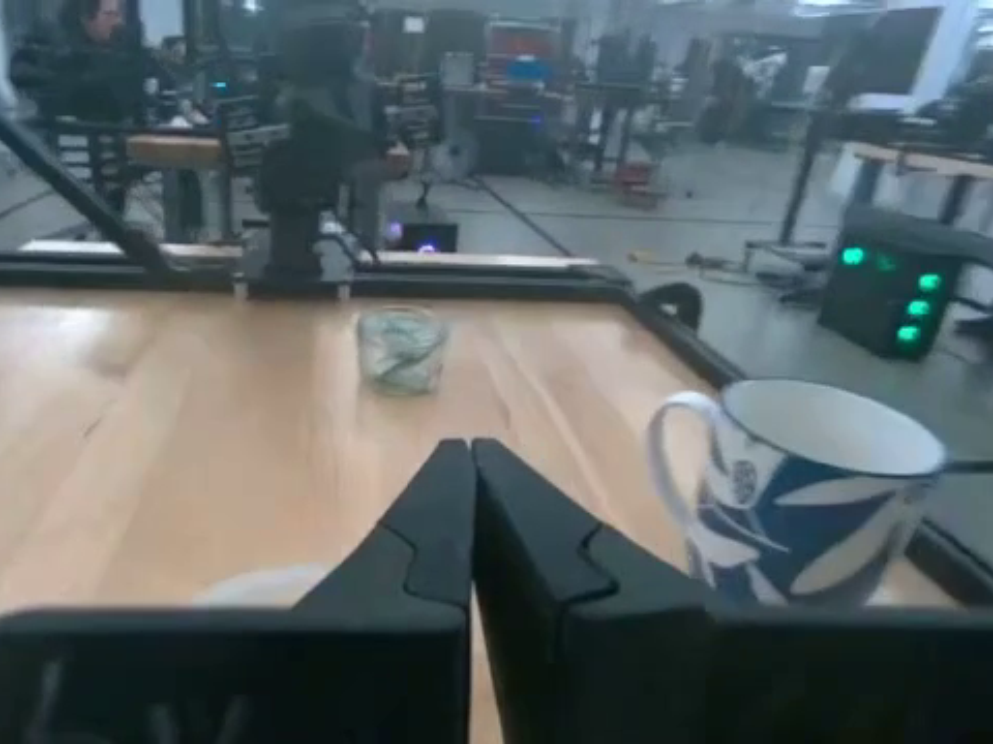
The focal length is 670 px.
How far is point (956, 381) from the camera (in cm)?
295.3
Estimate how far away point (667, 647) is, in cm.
4.2
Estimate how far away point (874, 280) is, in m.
3.291
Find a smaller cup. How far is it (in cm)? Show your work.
Position in the image: (406, 356)
Endpoints: (358, 351), (443, 351)
Size in pixels = 443 - 358 = 85 px
Real size ≈ 6.7 cm
Distance = focal length * real size / size in pixels = 670 * 6.7 / 85 = 52.8 cm
